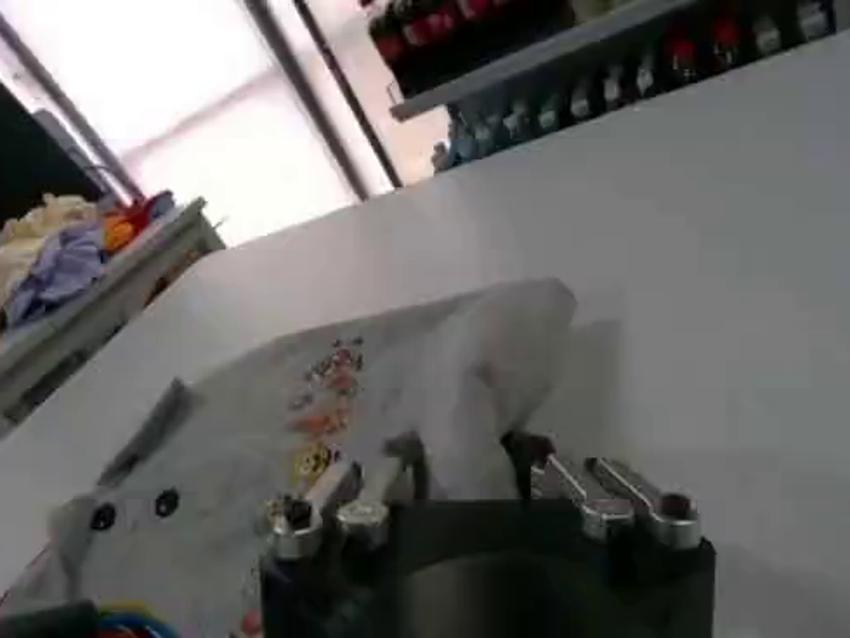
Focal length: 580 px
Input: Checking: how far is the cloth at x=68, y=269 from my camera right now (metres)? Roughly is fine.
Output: It's about 1.05 metres away.
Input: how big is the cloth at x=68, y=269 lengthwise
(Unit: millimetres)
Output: I'd put the cloth at x=68, y=269 at 192 millimetres.
